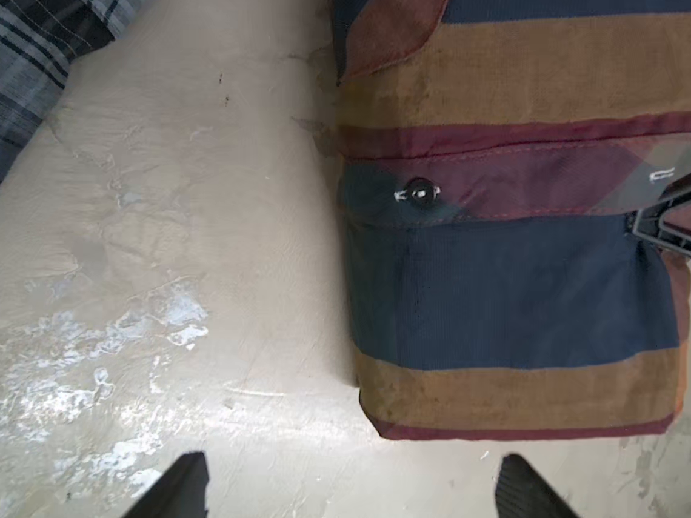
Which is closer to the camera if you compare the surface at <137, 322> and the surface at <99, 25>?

The surface at <99, 25> sits closer.

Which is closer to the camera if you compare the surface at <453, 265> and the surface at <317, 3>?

The surface at <453, 265> sits closer.

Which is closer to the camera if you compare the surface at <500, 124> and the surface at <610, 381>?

The surface at <500, 124> sits closer.

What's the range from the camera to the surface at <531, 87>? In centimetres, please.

Depth: 16.8 centimetres.

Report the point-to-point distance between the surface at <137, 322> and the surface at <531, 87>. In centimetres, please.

Just about 21.7 centimetres.

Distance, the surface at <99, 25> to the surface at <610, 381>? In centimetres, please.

It comes to 29.4 centimetres.

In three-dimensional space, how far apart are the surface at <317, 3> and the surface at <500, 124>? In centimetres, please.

The distance is about 13.8 centimetres.

